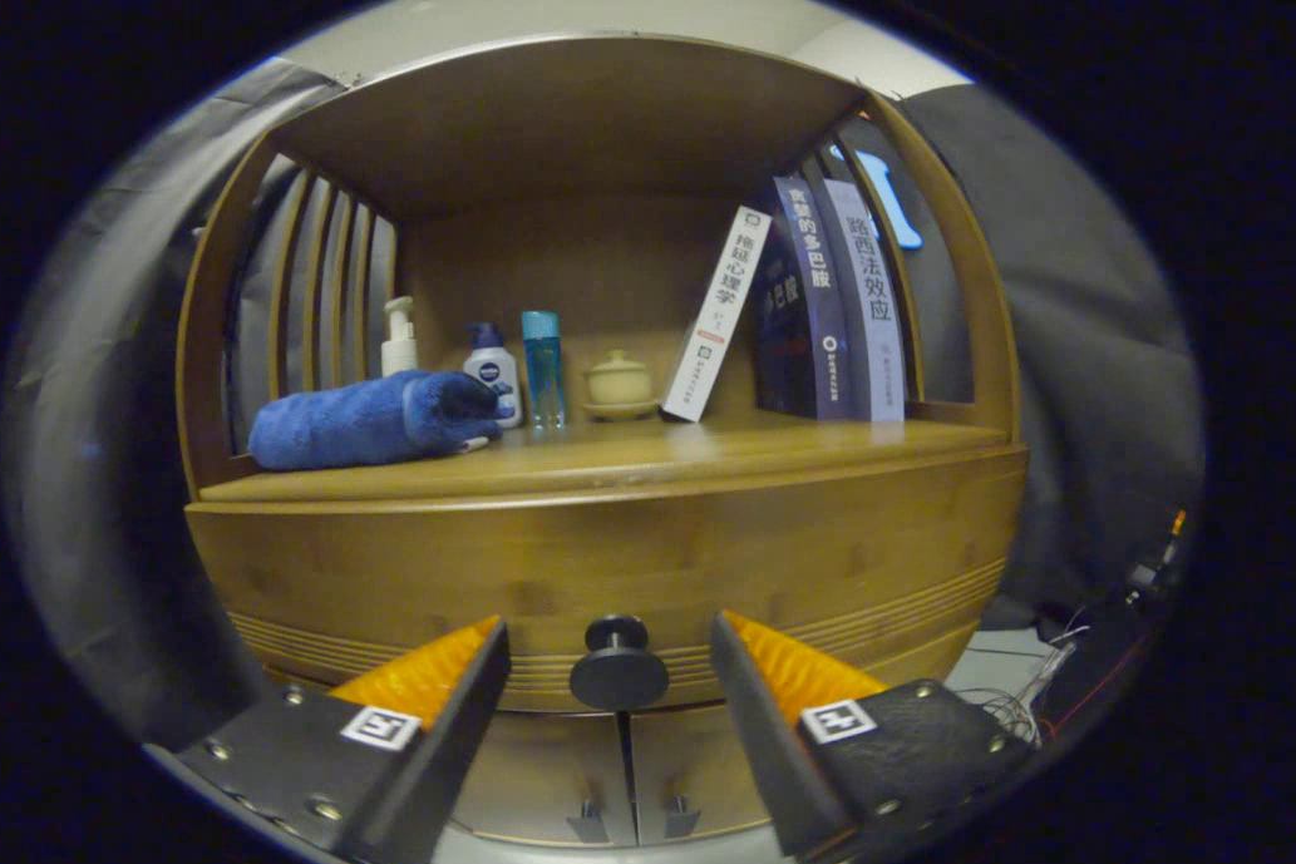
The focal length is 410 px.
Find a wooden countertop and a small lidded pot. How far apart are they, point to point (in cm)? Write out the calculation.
Wooden countertop: pixel (679, 458), depth ≈ 17.9 cm
Small lidded pot: pixel (620, 383), depth ≈ 40.5 cm
Gap across the image ≈ 9.6 cm
Depth gap = 40.5 - 17.9 = 22.6 cm
Straight-line distance = √(gap across the image² + depth gap²) = √(9.6² + 22.6²) = 24.6 cm
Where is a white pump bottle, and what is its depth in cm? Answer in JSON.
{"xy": [399, 336], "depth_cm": 39.7}
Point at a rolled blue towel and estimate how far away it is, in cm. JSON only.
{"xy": [373, 421], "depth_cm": 21.6}
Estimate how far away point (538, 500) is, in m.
0.158
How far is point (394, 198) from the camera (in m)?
0.361
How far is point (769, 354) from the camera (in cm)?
41.4
